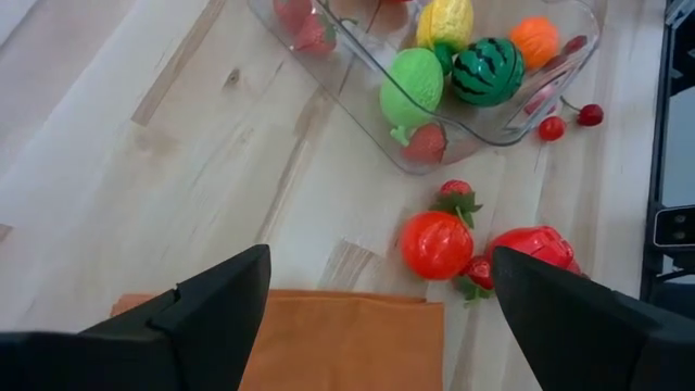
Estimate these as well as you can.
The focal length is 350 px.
quick q: the point at (x=215, y=234) farther from cam than the point at (x=454, y=124)? (yes/no)
=> No
Please tell me the depth of the point at (x=144, y=180) as seen from the camera.
=> 25 centimeters
Would you say the point at (x=449, y=202) is behind the point at (x=647, y=106), depth-wise, from the camera's view? (yes/no)
=> No
Estimate depth: the point at (x=281, y=355).
=> 25 centimeters
how far away is the point at (x=215, y=234) from the point at (x=281, y=355)
=> 10 centimeters
What's the depth of the point at (x=125, y=222) in this frame?
=> 24 centimeters
The point at (x=449, y=202) and the point at (x=454, y=124): distance?
=> 9 centimeters
